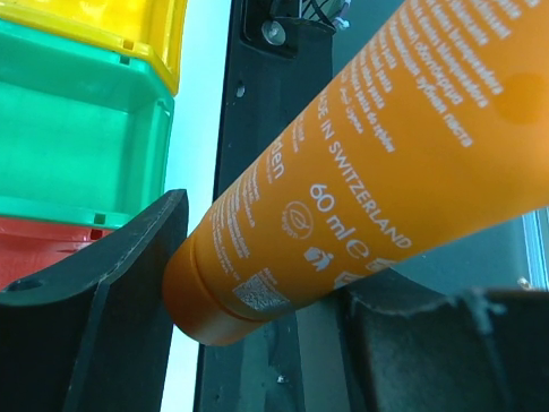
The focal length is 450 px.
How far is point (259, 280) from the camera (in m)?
0.09
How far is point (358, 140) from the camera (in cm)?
6.6
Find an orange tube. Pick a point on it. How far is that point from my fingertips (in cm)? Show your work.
Where the fingertips would meet: at (237, 203), depth ≈ 14.9 cm
Orange tube: at (470, 119), depth ≈ 5.5 cm
Forward = object depth − fingertip depth = 5.5 − 14.9 = -9.4 cm
Right of the fingertips ≈ 3.2 cm
Down from the fingertips ≈ -2.1 cm
Straight-line distance = √(forward² + right² + down²) = √((-9.4)² + 3.2² + (-2.1)²) = 10.1 cm
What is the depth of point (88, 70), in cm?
31.9
